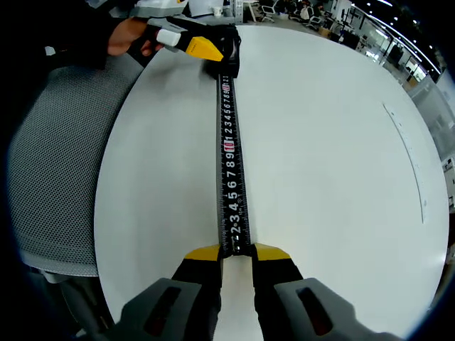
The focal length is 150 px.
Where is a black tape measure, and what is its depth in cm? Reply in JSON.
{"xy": [232, 206], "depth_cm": 12.5}
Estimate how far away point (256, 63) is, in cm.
22.6
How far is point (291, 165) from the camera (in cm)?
15.3
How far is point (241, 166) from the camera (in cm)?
14.0
